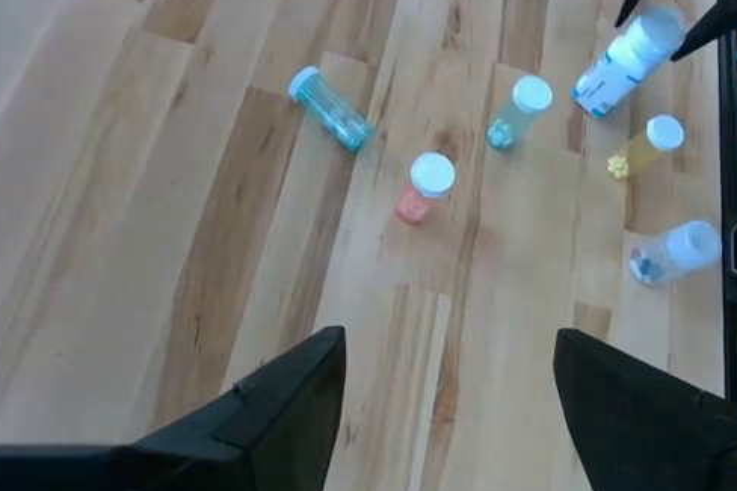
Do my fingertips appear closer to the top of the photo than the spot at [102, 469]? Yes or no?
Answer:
Yes.
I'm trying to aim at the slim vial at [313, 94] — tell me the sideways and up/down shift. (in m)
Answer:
0.083 m left, then 0.052 m up.
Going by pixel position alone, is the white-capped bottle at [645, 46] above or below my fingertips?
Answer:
Above.
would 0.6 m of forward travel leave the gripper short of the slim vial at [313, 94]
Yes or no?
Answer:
No.
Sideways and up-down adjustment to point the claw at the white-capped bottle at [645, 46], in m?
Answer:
0.157 m right, then 0.086 m up.
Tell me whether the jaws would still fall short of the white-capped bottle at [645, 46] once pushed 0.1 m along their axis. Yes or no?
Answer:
Yes.
